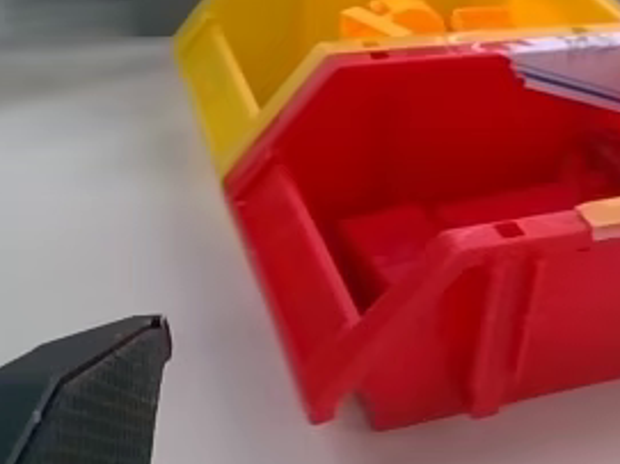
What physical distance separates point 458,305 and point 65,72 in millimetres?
293

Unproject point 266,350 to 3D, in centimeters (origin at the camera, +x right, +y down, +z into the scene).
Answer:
(-1.3, 3.9, 30.0)

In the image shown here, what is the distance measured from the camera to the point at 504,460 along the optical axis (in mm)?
265

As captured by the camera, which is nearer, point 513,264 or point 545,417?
point 513,264

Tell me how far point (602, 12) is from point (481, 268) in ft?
0.68

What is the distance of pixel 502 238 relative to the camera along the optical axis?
8.82 inches

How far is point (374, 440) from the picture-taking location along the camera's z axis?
0.885ft

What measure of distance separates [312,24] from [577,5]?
12.1 cm

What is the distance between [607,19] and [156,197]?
204 mm

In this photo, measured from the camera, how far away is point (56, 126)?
41.9cm

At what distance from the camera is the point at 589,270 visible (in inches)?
9.68

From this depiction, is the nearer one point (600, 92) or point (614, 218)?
point (614, 218)

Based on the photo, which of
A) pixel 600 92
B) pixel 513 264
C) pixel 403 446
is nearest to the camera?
pixel 513 264

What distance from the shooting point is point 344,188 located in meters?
0.33

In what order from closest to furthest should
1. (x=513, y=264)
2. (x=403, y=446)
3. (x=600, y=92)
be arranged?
(x=513, y=264)
(x=403, y=446)
(x=600, y=92)

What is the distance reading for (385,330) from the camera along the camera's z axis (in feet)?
0.75

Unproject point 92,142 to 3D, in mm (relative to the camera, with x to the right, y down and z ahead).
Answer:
(-93, -38, 407)

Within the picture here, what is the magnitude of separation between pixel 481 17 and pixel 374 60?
15.5cm

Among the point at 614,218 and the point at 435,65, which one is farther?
the point at 435,65

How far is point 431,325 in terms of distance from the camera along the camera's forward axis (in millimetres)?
241

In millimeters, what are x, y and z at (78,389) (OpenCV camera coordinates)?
(-20, 14, 80)

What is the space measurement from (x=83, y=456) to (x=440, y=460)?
0.658 ft

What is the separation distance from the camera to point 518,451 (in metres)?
0.27
